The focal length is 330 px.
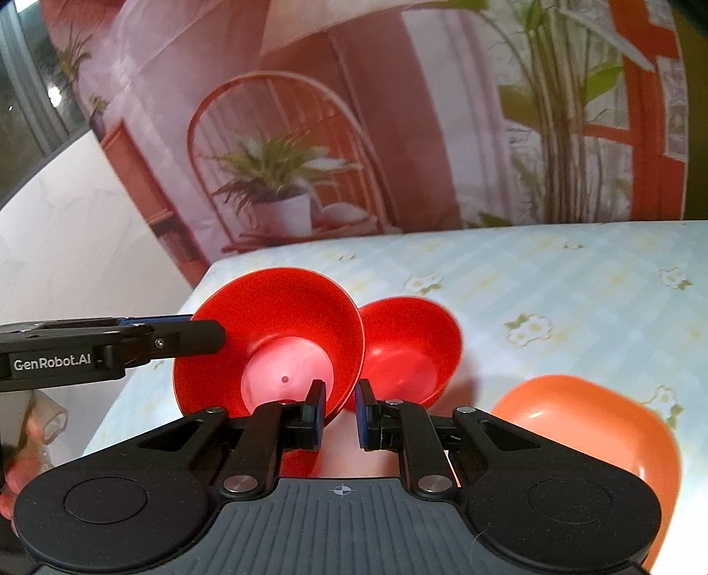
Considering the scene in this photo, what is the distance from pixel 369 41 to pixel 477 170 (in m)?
0.244

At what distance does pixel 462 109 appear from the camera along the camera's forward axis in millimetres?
373

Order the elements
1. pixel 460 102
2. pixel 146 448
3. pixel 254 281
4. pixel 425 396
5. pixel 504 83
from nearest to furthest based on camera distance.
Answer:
pixel 146 448, pixel 254 281, pixel 425 396, pixel 504 83, pixel 460 102

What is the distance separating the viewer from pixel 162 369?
1.448 ft

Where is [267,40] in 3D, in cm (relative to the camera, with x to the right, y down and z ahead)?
(-11.2, -41.5, 37.7)

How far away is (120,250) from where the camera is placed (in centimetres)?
91.7

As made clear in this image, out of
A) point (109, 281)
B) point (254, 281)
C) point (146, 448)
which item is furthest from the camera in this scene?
point (109, 281)

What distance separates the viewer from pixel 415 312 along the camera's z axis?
28.6 cm

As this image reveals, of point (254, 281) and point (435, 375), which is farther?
point (435, 375)

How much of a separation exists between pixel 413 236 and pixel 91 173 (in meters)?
1.002

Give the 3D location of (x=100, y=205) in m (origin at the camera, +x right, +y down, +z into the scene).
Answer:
(-0.769, -0.337, 0.827)

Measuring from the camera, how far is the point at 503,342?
27.8 centimetres

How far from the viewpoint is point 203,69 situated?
44.4cm

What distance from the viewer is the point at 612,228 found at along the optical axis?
32.2cm

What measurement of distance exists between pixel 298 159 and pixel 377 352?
392mm

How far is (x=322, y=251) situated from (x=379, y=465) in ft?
1.183

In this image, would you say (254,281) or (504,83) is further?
(504,83)

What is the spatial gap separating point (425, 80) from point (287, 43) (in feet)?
0.701

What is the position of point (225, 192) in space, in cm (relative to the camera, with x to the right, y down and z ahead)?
(-24.7, -25.4, 65.9)

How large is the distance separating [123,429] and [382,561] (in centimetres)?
46.4

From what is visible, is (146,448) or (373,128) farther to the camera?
(373,128)

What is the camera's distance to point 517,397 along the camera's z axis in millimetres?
190

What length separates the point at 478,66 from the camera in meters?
0.316
